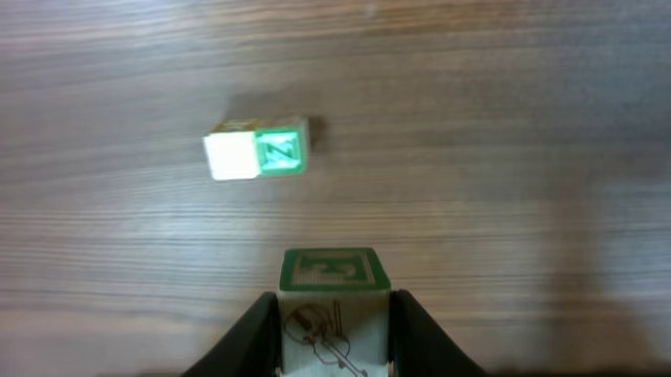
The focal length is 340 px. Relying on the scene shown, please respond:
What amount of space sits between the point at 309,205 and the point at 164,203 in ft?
0.385

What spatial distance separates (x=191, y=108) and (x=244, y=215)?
0.297 ft

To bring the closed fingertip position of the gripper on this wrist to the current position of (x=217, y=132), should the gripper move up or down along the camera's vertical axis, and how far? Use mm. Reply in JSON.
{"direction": "up", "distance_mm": 70}

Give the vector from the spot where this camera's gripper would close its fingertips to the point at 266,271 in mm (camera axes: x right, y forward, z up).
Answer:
(-61, 206, -39)

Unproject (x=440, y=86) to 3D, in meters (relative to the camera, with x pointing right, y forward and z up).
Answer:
(0.068, 0.221, 0.067)

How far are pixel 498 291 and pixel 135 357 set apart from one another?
0.380 m

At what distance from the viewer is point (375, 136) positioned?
0.785 feet

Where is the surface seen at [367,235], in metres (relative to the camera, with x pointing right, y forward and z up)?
(0.025, 0.279, -0.037)

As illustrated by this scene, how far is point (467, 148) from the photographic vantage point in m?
0.241

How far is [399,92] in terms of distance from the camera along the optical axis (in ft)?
0.737

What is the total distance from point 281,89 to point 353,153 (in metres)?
0.067

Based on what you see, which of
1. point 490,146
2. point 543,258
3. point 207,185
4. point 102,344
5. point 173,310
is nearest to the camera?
point 490,146

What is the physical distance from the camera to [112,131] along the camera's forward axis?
0.802ft

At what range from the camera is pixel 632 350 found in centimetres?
33.6

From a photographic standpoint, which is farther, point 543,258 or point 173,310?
point 173,310

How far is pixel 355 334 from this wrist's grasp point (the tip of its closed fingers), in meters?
0.011

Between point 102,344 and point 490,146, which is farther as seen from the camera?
point 102,344

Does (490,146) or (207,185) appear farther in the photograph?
(207,185)

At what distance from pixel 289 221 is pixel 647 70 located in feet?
0.860

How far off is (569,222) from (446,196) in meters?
0.103

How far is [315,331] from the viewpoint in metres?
0.087

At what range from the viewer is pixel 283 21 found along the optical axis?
207 mm

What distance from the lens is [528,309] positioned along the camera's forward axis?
31.3cm

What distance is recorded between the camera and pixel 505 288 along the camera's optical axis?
30.2cm

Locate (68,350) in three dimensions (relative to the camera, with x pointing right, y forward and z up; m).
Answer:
(-0.290, 0.364, -0.174)

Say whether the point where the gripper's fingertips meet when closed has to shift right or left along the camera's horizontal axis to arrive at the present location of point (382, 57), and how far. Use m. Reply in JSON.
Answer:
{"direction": "right", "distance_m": 0.029}

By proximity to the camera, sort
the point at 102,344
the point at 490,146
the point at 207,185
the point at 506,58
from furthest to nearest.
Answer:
the point at 102,344 → the point at 207,185 → the point at 490,146 → the point at 506,58
